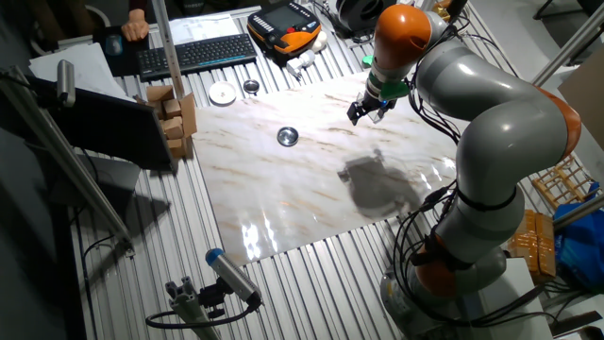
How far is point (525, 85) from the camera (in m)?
0.784
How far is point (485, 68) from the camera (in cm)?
81.5
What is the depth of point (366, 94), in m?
1.212
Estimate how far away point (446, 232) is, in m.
0.916
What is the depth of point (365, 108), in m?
1.247
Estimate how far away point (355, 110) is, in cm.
123.4
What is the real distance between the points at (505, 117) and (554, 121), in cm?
7.8
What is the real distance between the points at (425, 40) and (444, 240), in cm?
44.9
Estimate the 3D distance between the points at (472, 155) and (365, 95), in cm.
54.0
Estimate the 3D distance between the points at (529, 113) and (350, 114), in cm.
61.1
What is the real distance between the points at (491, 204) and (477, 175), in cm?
8.5
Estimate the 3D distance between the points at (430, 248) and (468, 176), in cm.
25.5
